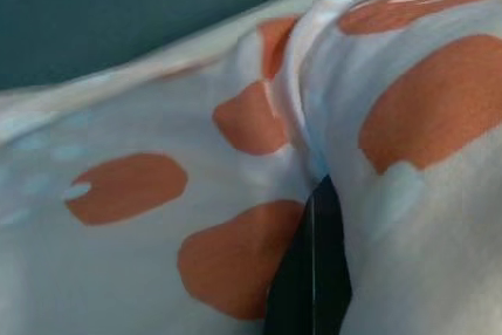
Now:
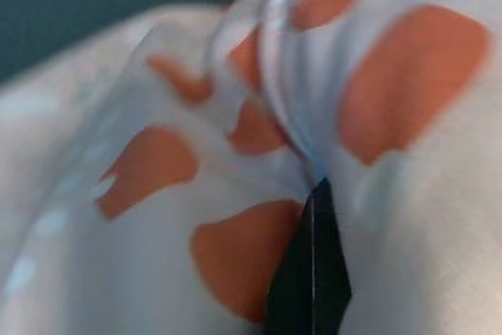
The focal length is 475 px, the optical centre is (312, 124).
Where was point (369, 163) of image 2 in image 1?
moved
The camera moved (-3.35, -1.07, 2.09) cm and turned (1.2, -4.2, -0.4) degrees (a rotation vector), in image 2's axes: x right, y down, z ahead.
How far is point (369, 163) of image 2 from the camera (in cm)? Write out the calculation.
Same point in image 1: it moved, so can't triangulate
Depth by eye ≈ 7.2 cm
